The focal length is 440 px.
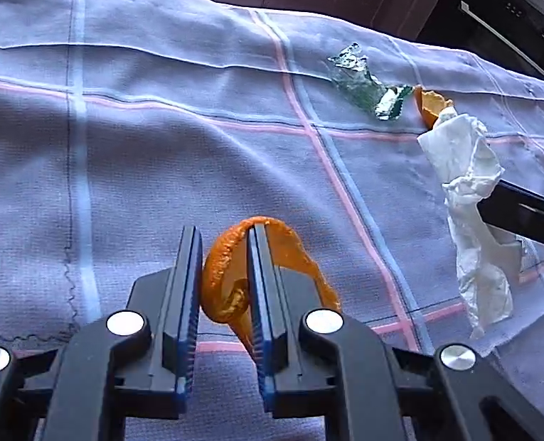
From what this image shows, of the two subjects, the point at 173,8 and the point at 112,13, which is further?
the point at 173,8

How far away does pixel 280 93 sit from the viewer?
318mm

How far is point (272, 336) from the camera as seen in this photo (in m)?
0.083

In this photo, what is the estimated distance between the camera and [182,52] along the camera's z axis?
29.1cm

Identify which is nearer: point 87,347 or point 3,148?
point 87,347

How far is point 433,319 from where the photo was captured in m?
0.246

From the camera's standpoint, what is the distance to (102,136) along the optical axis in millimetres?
216

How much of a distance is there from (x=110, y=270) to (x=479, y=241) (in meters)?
0.167

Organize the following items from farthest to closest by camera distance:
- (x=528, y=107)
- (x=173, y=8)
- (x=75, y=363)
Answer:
(x=528, y=107) > (x=173, y=8) > (x=75, y=363)

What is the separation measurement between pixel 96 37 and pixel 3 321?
197mm

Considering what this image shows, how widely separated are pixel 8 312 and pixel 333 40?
1.172 ft

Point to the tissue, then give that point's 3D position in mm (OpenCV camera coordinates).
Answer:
(468, 209), at (89, -1, 186)

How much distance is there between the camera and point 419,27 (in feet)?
5.119

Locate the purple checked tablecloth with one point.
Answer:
[4, 180]

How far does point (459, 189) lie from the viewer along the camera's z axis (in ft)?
0.602

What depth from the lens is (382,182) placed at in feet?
1.006

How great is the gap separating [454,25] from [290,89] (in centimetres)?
150.2

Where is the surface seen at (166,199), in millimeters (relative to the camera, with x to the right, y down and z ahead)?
(-54, -10, 223)

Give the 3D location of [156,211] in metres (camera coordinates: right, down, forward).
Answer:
(-0.058, -0.004, 0.216)
